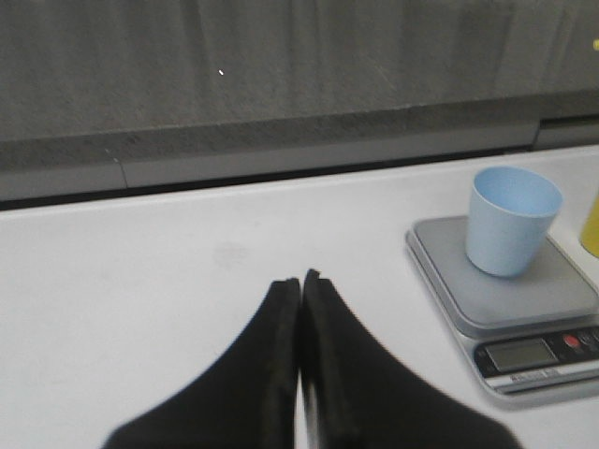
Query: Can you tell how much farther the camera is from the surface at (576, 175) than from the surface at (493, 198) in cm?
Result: around 19.7 cm
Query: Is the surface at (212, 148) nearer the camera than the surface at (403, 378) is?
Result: no
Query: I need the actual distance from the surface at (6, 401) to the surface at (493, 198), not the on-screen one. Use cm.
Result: around 46.5 cm
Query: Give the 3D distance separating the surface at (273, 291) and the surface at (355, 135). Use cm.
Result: around 51.0 cm
